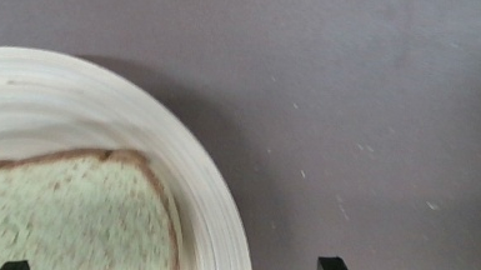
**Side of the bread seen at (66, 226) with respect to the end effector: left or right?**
For the bread seen at (66, 226), it's left.

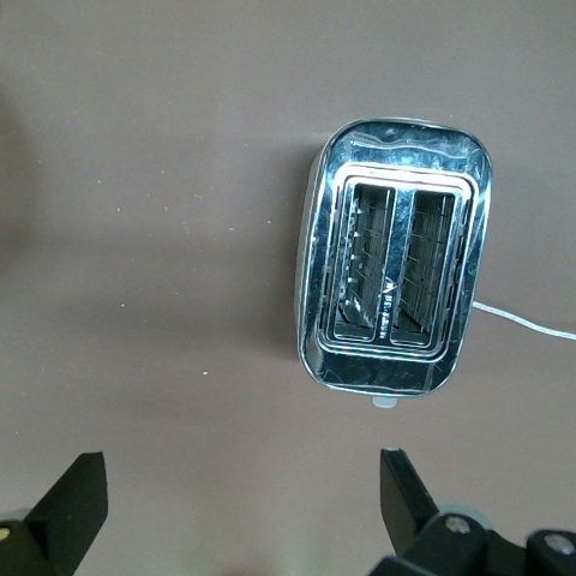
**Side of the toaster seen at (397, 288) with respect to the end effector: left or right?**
For the toaster seen at (397, 288), it's right.

